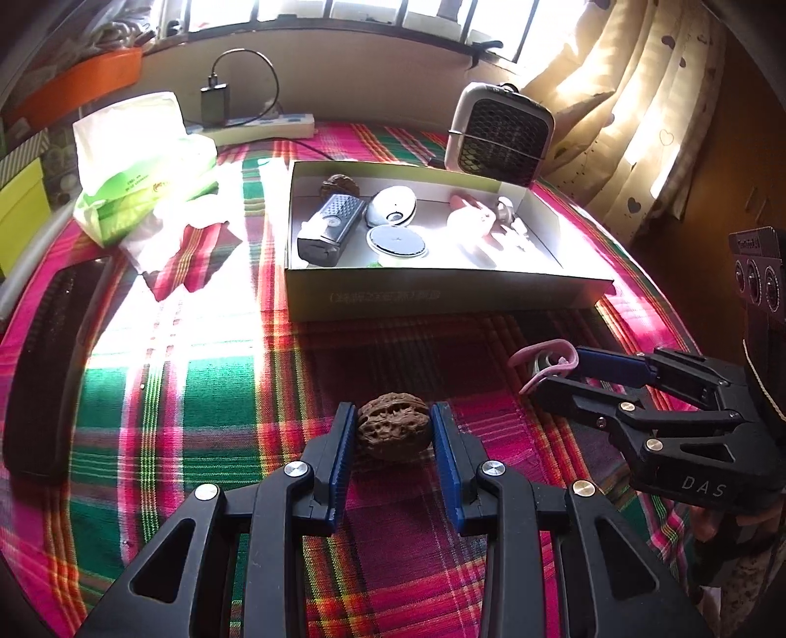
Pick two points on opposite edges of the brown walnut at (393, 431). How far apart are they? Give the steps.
Real span ≈ 2.7 cm
Endpoints: (393, 392), (393, 463)
Span in pixels = 463 − 392 = 71 px
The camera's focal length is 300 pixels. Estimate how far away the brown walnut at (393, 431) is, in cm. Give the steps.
Depth = focal length × real span / span in pixels = 300 × 2.7 / 71 = 11.4 cm
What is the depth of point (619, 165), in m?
0.565
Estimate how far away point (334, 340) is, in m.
0.153
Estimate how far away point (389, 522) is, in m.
0.104
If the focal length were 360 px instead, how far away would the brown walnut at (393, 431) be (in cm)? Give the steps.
Depth = focal length × real span / span in pixels = 360 × 2.7 / 71 = 13.7 cm
